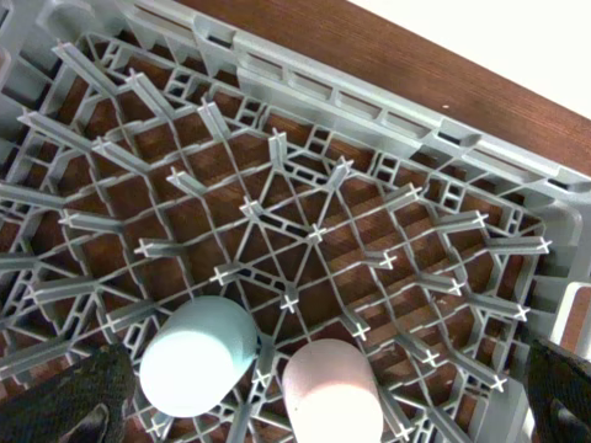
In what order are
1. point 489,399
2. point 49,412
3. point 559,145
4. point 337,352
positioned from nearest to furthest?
point 49,412, point 337,352, point 489,399, point 559,145

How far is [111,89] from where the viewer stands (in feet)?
1.18

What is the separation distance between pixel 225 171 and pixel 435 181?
0.635 feet

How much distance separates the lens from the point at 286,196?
0.37 m

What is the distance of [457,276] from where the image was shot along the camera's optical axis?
0.36 meters

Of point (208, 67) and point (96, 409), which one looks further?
point (208, 67)

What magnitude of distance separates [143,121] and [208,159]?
66 millimetres

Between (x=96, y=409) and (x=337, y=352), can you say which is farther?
(x=337, y=352)

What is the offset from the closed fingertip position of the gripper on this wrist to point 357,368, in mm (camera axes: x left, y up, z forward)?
(-38, -74, 195)

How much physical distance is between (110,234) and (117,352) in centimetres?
29.5

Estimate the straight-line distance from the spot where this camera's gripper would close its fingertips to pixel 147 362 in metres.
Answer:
0.20

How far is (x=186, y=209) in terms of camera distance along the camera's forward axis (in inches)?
14.36

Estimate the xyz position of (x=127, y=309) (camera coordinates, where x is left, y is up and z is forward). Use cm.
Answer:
(12.5, -6.6, 31.1)

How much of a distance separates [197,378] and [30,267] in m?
0.19

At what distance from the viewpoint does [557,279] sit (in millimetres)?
323

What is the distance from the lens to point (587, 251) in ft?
0.99

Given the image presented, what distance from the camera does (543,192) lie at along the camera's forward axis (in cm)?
31.2

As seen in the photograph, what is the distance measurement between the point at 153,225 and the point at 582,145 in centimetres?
42.5

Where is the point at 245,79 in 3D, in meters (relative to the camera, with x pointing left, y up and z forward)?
(0.040, 0.118, 0.336)

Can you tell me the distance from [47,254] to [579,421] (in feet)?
1.26

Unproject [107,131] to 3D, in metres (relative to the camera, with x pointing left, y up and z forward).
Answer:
(0.166, 0.080, 0.371)

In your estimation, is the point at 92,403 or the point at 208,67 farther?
the point at 208,67

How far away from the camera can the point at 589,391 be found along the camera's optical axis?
68 mm

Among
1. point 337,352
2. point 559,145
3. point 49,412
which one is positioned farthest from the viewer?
point 559,145

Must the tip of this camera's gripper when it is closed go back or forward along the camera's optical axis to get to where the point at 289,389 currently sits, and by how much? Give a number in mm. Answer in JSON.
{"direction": "forward", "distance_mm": 200}

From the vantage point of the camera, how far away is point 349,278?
0.36 metres

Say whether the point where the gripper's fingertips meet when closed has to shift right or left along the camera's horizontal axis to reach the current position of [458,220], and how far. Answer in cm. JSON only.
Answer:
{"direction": "right", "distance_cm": 13.1}
